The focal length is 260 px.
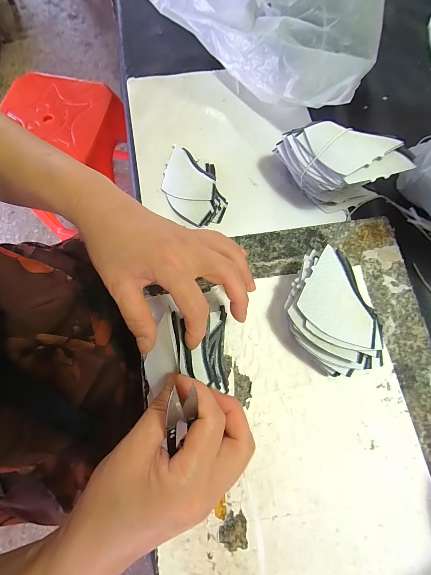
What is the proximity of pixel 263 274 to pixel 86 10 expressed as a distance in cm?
220.3

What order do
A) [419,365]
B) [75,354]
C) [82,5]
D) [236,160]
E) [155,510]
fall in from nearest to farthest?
[155,510] < [419,365] < [75,354] < [236,160] < [82,5]

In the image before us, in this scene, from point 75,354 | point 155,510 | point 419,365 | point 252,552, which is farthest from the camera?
point 75,354

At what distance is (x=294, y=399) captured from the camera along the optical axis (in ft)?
0.843

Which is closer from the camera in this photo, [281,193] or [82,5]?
[281,193]

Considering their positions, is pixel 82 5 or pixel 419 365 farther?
pixel 82 5

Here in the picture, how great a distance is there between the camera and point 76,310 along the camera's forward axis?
0.366 m

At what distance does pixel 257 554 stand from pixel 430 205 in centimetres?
36.9

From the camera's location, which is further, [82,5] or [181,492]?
[82,5]

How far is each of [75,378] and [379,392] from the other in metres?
0.351

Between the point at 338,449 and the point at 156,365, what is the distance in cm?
18.8

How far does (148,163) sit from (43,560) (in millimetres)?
387

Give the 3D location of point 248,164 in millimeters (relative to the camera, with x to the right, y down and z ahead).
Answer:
(45, -171, 362)

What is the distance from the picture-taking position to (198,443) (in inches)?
6.48

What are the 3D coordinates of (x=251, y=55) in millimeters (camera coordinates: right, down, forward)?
(47, -306, 343)

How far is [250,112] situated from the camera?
0.389 metres

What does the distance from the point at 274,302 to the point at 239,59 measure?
0.336 m

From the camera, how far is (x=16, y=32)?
1490 mm

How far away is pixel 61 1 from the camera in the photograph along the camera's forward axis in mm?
1550

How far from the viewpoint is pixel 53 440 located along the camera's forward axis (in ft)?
0.998

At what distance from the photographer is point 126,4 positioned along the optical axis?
0.465m

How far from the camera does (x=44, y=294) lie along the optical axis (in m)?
0.333

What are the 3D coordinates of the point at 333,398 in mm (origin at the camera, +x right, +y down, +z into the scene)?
(116, 109, 256)
